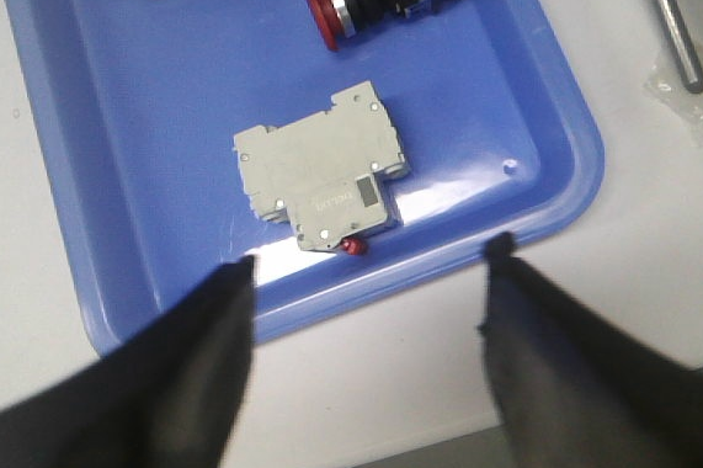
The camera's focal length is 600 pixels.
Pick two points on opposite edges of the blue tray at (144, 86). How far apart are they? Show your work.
Real span: about 26.5 cm
Opposite edges: (39, 136), (542, 14)
Span in pixels = sqrt((542 - 39)^2 + (136 - 14)^2) = 518 px
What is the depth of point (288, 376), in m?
0.31
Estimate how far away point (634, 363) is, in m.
0.08
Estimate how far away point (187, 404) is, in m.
0.09
